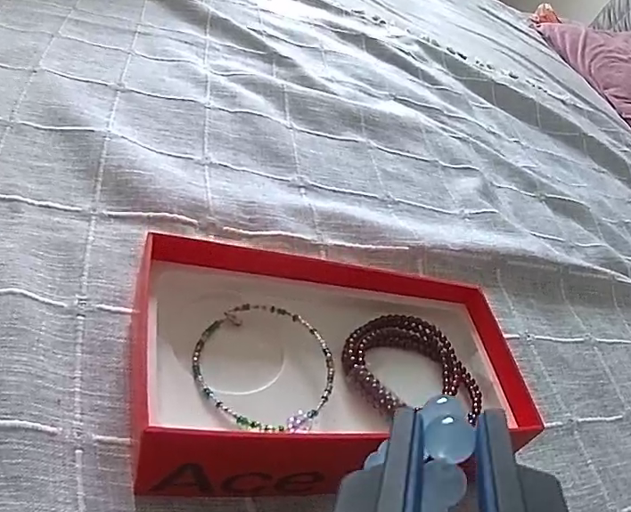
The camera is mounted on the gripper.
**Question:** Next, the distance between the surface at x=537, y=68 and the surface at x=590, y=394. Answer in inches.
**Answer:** 35.2 in

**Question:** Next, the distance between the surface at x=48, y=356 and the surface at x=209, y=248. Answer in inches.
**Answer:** 3.6 in

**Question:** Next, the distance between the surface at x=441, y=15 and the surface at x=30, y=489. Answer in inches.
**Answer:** 42.1 in

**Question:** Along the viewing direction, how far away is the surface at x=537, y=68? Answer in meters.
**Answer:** 1.039 m

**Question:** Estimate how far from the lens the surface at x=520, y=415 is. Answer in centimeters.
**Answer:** 24.2 cm

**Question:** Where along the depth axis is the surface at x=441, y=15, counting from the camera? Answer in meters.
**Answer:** 1.013 m

